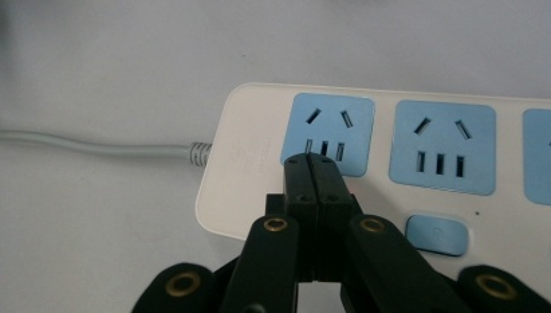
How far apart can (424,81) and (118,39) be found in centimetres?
21.0

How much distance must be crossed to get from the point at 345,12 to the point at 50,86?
0.218 meters

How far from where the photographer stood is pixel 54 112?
20.7cm

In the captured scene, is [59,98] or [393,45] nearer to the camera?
[393,45]

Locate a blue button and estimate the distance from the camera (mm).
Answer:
(437, 235), 96 mm

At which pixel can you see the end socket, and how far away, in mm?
(326, 132), 118 mm

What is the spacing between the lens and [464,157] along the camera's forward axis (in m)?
0.102

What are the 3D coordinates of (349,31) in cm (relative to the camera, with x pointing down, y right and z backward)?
(-7.2, 4.2, -16.6)

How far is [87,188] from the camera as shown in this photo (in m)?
0.176

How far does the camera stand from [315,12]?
0.582 ft

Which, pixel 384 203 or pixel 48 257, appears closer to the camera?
pixel 384 203

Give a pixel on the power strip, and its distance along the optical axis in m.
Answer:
[252,149], 0.123 m

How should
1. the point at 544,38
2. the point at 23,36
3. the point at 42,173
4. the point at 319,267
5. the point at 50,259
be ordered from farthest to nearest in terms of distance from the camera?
the point at 23,36, the point at 42,173, the point at 50,259, the point at 544,38, the point at 319,267

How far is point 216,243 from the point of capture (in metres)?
0.143

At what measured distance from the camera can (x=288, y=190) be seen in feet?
0.262

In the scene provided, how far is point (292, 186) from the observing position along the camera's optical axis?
8.1 centimetres

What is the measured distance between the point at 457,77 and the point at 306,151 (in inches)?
3.50

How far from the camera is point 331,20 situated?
0.565 ft

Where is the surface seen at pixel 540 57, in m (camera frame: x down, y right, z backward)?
(-0.046, 0.124, -0.135)

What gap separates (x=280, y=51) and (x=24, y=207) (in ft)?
0.618
